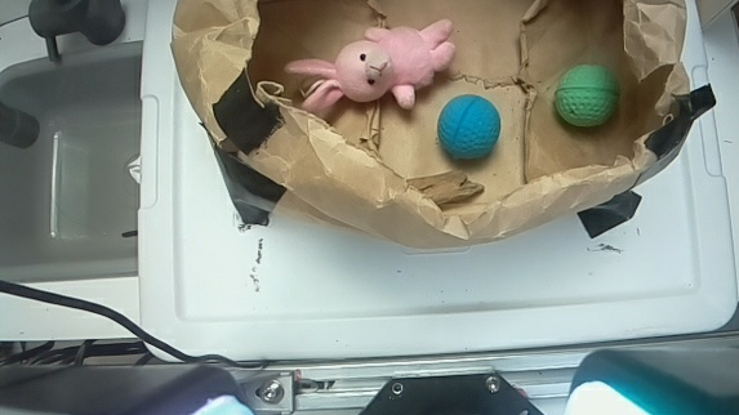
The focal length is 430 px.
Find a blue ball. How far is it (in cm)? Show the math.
Pixel: (468, 120)
Opposite edges: (468, 94), (468, 159)
Span in pixels = 159 − 94 = 65 px
True span ≈ 4.0 cm
Depth = focal length × true span ÷ span in pixels = 430 × 4.0 ÷ 65 = 26.5 cm
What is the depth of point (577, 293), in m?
0.279
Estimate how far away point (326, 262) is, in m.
0.285
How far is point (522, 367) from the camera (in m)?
0.275
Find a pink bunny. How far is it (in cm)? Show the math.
Pixel: (396, 61)
Opposite edges: (315, 76), (450, 61)
Span in pixels = √((450 − 315)² + (76 − 61)²) = 136 px
True span ≈ 8.8 cm
Depth = focal length × true span ÷ span in pixels = 430 × 8.8 ÷ 136 = 27.8 cm
